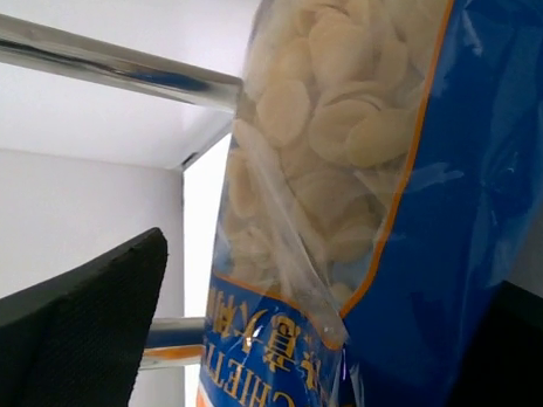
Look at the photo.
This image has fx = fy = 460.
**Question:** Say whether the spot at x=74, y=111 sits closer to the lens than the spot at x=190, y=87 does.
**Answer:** no

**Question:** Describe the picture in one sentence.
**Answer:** A blue plastic bag with a clear window showing pale, flat oval pieces is seen up close between dark gripper fingers, with shiny metal bars and a pale wall behind it.

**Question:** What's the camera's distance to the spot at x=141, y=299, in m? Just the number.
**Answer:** 0.13

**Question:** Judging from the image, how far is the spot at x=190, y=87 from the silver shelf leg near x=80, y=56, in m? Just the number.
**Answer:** 0.07

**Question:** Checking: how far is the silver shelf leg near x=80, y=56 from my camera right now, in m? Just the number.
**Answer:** 0.26

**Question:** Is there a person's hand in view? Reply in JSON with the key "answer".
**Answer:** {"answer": "no"}

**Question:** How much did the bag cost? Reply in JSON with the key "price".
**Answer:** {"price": "can't tell from the photo"}

